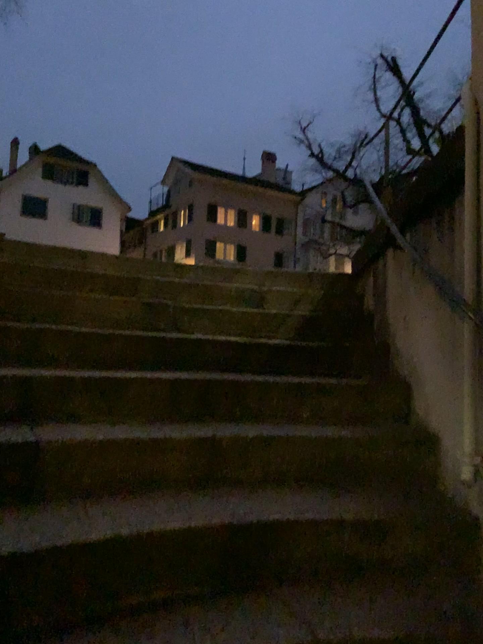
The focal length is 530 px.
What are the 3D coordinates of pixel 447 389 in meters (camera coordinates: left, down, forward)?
(-0.70, 0.25, 1.81)

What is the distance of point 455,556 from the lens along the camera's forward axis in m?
1.54

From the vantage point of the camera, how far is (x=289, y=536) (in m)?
1.50

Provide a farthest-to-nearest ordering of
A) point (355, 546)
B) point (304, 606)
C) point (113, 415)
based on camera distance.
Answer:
1. point (113, 415)
2. point (355, 546)
3. point (304, 606)

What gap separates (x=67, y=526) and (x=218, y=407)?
0.83m

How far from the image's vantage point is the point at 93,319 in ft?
8.29

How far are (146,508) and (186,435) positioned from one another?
28cm

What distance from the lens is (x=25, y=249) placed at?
298 centimetres

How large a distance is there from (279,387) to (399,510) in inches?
29.6

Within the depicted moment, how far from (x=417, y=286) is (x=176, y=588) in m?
1.37

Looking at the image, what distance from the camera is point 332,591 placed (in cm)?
142

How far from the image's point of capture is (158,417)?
197 cm

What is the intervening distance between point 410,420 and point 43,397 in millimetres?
1373

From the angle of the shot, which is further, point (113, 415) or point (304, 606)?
point (113, 415)

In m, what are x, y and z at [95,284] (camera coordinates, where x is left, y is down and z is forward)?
(0.77, -0.16, 2.83)

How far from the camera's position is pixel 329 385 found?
2.36m

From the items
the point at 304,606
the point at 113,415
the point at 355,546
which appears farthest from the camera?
the point at 113,415

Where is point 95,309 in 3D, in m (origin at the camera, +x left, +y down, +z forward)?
(0.71, -0.03, 2.61)

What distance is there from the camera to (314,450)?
187 cm

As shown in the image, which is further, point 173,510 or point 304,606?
point 173,510

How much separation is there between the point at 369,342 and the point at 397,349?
33 centimetres

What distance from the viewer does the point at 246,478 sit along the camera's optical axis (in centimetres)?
180
